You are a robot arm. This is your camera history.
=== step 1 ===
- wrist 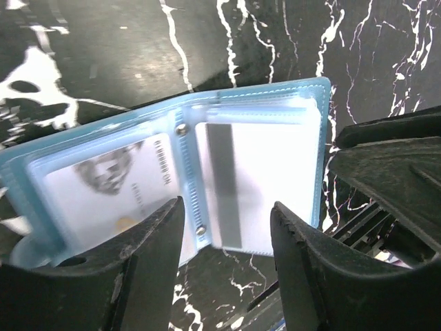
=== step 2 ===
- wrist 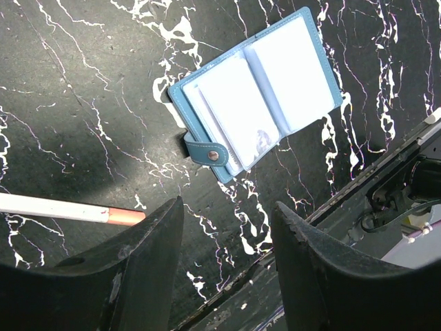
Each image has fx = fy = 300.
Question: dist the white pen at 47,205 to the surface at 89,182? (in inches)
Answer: 1.3

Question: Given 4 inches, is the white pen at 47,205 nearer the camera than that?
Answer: No.

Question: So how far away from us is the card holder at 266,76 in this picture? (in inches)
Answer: 10.8

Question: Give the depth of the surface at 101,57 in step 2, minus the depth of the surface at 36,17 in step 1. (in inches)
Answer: 4.8

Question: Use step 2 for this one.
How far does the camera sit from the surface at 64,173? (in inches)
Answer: 9.0

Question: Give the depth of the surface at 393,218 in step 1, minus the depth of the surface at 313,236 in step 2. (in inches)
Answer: 9.8

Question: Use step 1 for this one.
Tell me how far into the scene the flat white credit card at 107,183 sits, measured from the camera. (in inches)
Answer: 5.2

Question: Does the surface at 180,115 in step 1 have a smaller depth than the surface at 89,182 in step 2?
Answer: Yes.

